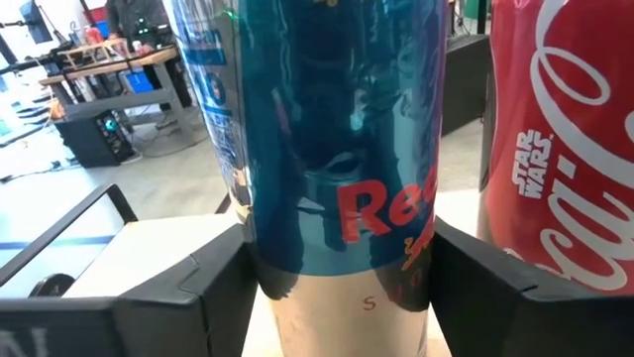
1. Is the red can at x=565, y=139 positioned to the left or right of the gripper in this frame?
Right
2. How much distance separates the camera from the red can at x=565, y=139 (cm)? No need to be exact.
About 8 cm
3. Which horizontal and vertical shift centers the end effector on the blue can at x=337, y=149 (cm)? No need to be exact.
1 cm to the left, then 4 cm up
